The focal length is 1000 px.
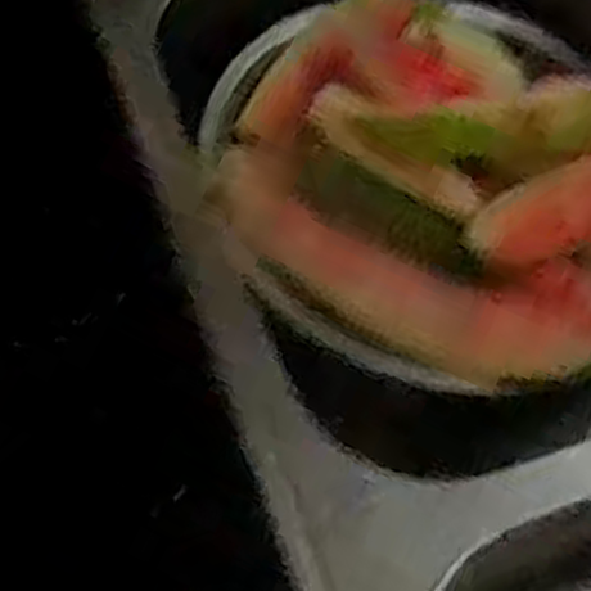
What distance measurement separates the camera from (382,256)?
67.5 centimetres

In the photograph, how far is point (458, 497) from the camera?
1.902 ft

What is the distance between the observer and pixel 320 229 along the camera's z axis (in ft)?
2.219

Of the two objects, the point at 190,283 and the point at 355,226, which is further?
the point at 355,226

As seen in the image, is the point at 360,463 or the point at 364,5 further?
the point at 364,5

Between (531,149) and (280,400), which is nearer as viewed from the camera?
(280,400)

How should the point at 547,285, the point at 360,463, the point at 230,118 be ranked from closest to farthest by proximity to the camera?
the point at 360,463, the point at 547,285, the point at 230,118

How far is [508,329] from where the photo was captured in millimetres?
655

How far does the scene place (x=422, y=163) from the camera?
68.9cm

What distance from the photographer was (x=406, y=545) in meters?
0.565

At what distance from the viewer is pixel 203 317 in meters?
0.602

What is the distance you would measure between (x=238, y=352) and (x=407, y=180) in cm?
17.6

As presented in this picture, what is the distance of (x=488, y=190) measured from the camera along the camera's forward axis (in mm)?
687

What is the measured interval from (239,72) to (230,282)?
0.217 m

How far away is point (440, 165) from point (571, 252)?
104mm

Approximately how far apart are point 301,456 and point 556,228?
0.769ft

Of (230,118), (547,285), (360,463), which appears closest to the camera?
(360,463)

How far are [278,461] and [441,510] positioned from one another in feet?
0.309

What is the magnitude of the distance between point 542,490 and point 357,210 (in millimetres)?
215

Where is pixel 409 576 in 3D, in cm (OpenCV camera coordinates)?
(6.0, 14.8, 55.5)

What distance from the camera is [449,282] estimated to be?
0.670 meters

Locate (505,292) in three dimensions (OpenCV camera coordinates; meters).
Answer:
(0.137, -0.003, 0.662)

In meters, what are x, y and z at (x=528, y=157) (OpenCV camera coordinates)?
(0.164, -0.097, 0.703)
